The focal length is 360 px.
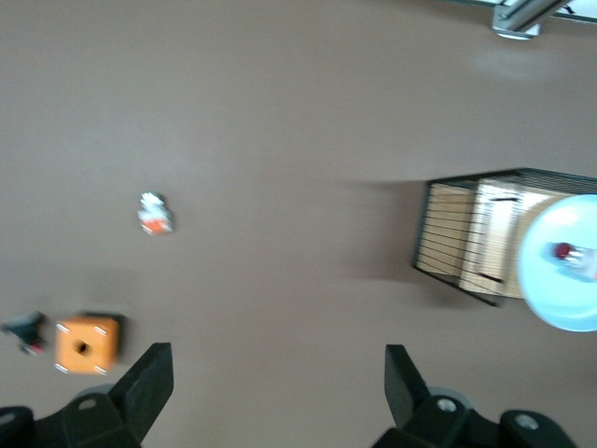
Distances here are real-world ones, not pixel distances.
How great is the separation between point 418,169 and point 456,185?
91 mm

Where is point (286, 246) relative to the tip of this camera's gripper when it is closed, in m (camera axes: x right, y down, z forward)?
(-0.015, -0.030, 0.463)

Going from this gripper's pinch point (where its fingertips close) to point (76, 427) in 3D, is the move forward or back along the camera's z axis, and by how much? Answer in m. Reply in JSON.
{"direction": "back", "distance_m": 0.068}

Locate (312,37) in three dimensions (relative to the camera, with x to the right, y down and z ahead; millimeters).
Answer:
(18, -317, 600)

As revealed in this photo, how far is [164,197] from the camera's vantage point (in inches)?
23.96

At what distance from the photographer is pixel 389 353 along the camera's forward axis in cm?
13.8

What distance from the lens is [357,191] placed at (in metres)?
0.63

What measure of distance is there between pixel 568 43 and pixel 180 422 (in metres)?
0.96

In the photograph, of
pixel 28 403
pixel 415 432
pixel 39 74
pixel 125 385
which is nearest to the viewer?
pixel 415 432

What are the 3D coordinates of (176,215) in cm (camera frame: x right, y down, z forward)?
(-21.1, -2.2, 61.2)

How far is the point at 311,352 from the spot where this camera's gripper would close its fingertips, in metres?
0.51

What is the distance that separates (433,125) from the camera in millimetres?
625

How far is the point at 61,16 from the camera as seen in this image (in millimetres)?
574

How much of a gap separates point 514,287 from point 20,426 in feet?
1.79

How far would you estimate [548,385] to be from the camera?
26.71 inches

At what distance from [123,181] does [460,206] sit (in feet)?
1.77

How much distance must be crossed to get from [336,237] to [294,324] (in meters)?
0.17

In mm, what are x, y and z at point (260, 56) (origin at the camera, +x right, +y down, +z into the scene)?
(-68, -285, 598)

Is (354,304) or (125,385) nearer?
(125,385)

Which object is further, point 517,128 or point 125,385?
point 517,128

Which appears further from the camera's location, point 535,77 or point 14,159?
point 535,77

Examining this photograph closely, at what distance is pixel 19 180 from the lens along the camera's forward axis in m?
0.59

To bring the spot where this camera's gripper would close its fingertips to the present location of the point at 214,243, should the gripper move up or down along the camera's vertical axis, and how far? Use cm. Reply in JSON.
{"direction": "up", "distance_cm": 3.6}

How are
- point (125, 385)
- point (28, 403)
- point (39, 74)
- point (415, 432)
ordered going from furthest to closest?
point (28, 403) > point (39, 74) > point (125, 385) > point (415, 432)

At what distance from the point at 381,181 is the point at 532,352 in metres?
0.43

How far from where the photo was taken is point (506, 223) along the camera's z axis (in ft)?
1.61

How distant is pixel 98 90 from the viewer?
58.7 centimetres
